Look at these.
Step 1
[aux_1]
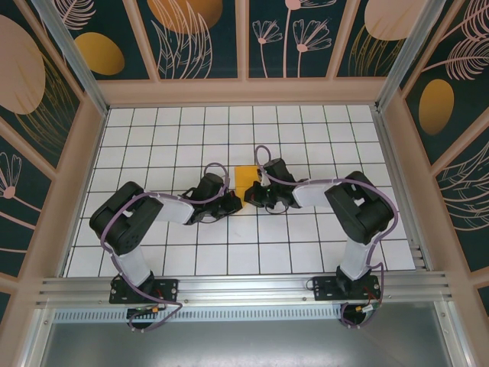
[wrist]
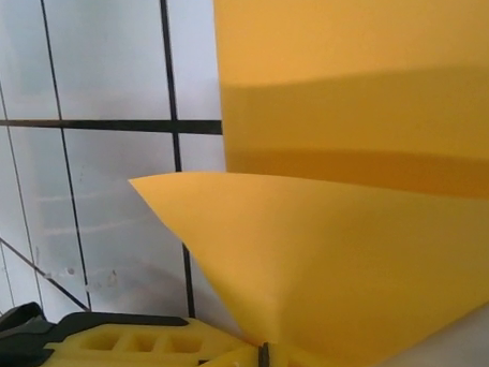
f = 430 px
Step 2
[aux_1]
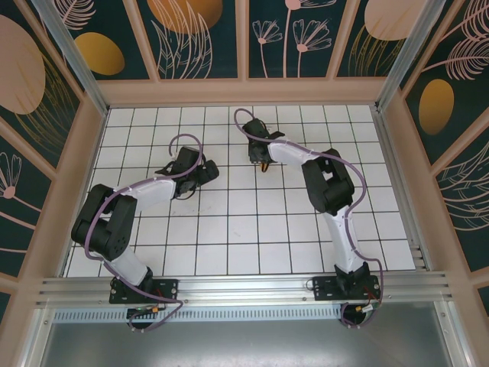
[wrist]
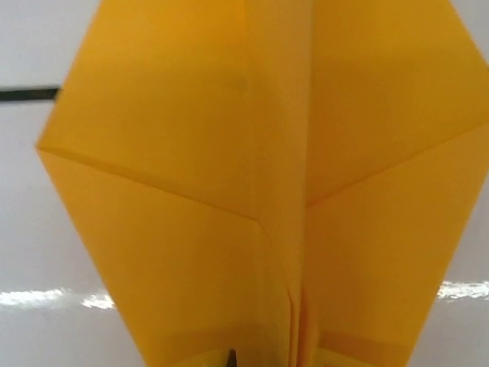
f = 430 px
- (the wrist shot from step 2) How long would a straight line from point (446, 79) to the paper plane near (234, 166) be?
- About 56mm
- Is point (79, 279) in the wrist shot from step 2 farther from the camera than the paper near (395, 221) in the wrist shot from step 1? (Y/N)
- Y
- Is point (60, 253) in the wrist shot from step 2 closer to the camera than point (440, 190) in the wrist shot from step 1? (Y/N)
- N
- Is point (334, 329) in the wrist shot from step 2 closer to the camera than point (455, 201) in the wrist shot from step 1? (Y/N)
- N
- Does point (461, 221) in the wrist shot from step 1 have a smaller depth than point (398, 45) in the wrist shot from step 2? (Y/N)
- Y
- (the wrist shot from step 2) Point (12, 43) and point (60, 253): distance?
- About 56mm
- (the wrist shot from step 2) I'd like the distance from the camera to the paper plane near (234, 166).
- About 103mm
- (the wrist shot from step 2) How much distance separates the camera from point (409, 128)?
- About 101mm
